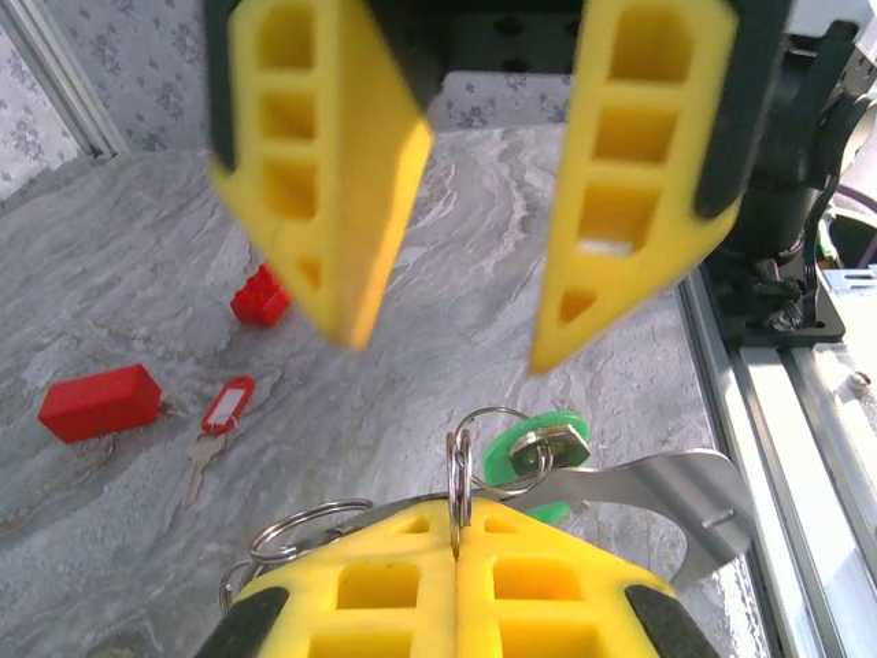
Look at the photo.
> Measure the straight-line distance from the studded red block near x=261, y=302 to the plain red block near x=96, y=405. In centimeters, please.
12.4 centimeters
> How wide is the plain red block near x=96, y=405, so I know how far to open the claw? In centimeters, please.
4.0 centimeters
